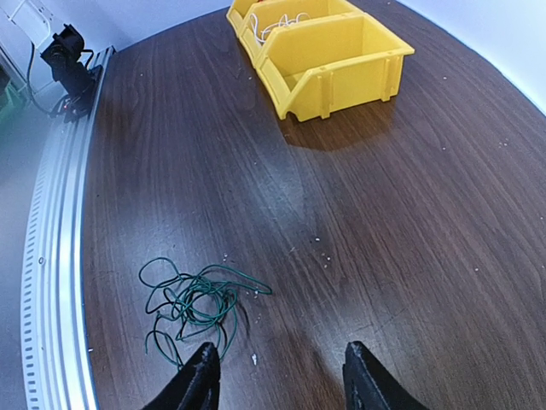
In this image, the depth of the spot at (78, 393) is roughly 21.3 centimetres.
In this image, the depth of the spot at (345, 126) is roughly 33.9 centimetres.
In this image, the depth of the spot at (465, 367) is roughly 18.7 centimetres.
